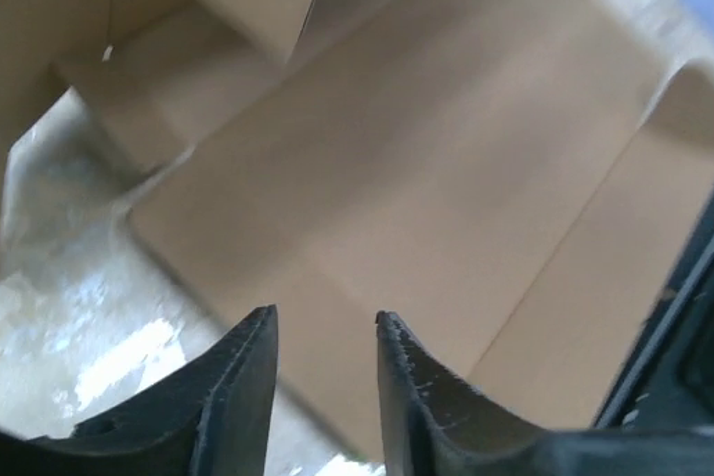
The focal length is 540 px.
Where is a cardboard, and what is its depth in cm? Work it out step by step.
Position in the image: (437, 175)
Opposite edges: (318, 57), (622, 353)
Apparent span = √((622 - 318)² + (353 - 57)²) = 424 px
True span ≈ 25.3 cm
Depth = focal length · true span / apparent span = 540 · 25.3 / 424 = 32.2 cm
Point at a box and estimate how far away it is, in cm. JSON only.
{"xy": [468, 157], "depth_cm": 33.8}
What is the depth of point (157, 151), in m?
0.253
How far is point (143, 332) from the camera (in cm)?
23.2
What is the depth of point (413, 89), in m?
0.344
